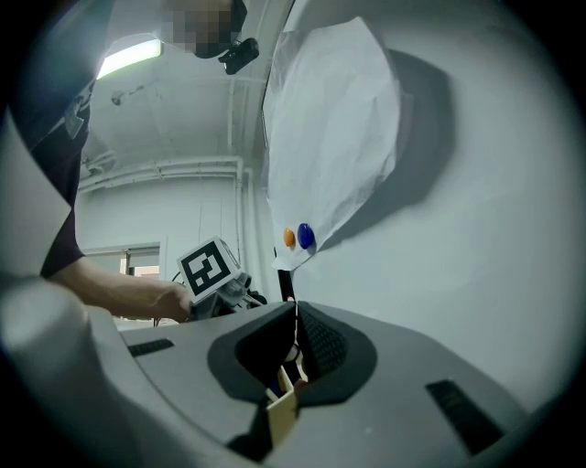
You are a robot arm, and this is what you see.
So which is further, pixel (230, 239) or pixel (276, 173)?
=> Pixel (230, 239).
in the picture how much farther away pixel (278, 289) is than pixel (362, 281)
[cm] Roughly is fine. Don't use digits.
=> One hundred sixty-three centimetres.
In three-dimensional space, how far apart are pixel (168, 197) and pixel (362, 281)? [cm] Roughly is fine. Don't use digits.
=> Two hundred sixty-three centimetres.
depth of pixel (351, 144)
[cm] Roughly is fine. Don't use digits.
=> Seven centimetres.
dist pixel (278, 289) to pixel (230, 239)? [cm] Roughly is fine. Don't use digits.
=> Ninety-four centimetres.
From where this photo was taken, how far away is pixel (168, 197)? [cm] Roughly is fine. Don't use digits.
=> One hundred sixty-seven centimetres.
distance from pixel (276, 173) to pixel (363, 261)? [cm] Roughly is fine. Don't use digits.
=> Twenty centimetres.
